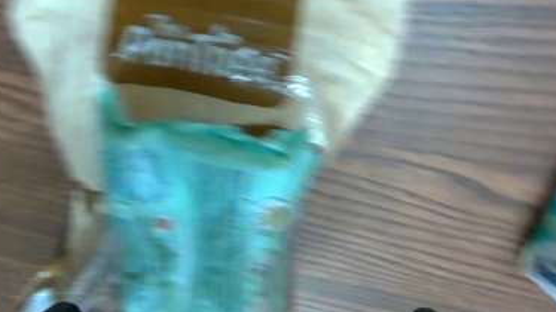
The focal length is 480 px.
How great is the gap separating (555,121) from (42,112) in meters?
0.236

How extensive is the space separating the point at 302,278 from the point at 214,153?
0.362ft

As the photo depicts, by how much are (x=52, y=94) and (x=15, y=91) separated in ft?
0.069

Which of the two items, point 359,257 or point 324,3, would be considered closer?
point 324,3

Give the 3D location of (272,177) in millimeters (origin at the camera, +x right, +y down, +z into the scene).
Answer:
(-2, 7, 160)

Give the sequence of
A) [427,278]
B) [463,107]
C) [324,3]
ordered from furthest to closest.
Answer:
[427,278]
[463,107]
[324,3]

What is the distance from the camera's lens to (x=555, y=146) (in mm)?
227

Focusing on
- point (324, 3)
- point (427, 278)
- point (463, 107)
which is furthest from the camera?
point (427, 278)

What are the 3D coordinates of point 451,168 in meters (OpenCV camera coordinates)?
(0.079, 0.006, 0.229)

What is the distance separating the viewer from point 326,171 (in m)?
0.230

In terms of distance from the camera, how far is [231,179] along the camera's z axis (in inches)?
6.29

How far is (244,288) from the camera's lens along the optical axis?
0.568ft

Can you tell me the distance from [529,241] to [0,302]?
272 millimetres

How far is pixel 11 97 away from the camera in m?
0.222

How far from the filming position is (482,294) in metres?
0.245

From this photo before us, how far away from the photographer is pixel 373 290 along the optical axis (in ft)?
0.804

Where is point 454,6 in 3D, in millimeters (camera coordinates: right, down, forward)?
(75, -64, 212)

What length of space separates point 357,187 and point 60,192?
0.146m

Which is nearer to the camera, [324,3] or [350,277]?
[324,3]

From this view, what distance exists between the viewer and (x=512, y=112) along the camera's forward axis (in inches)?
8.78

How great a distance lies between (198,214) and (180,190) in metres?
0.010

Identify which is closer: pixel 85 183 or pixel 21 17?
pixel 21 17

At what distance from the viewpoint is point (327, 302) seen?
0.247m
